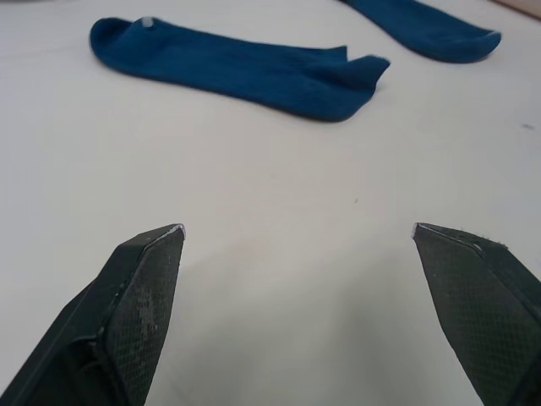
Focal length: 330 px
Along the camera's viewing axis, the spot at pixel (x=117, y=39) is 25 cm out.
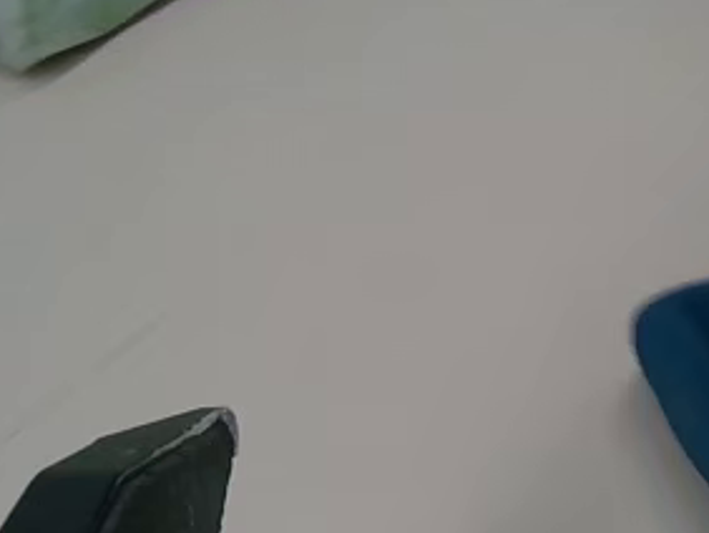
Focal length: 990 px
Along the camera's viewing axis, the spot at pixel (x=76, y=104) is 40 cm out.
